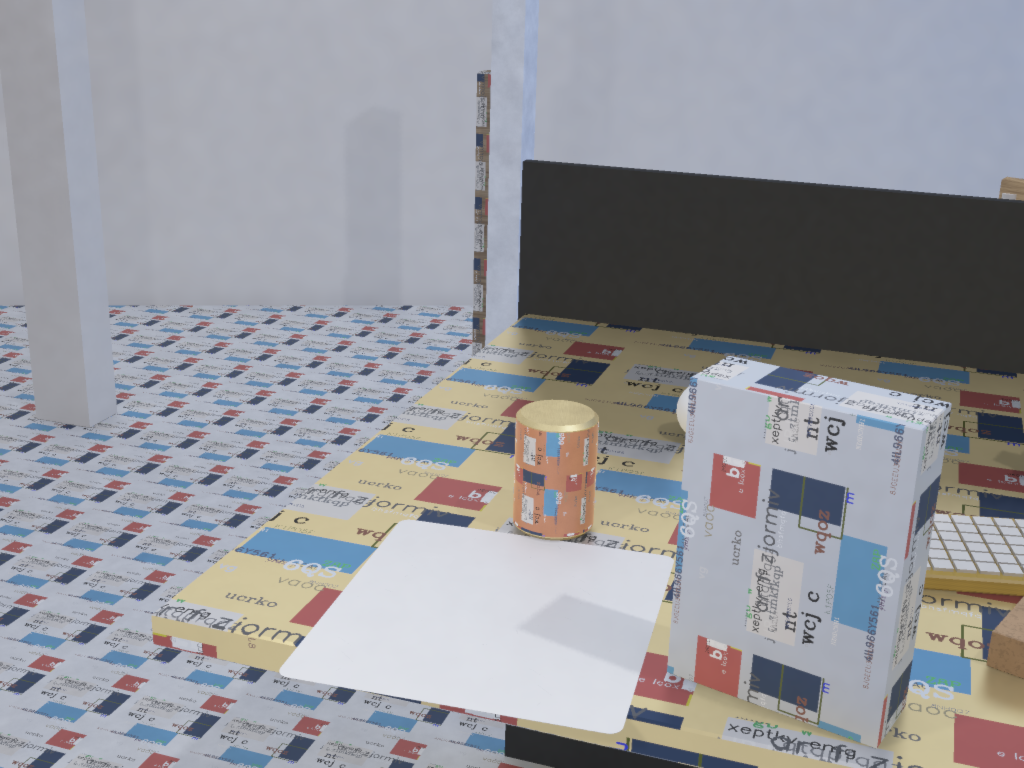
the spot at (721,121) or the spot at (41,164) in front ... The spot at (41,164)
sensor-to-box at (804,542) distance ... 0.8 m
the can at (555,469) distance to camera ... 1.1 m
